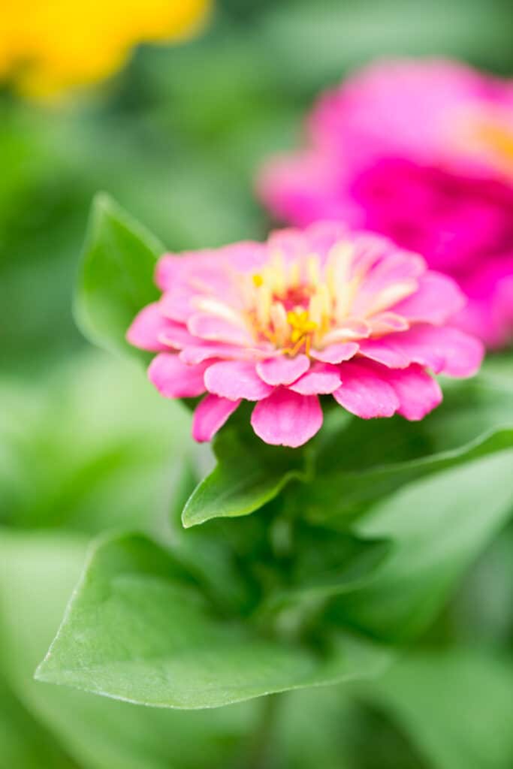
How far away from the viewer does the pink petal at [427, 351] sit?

221 millimetres

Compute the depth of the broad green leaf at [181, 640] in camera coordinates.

233 millimetres

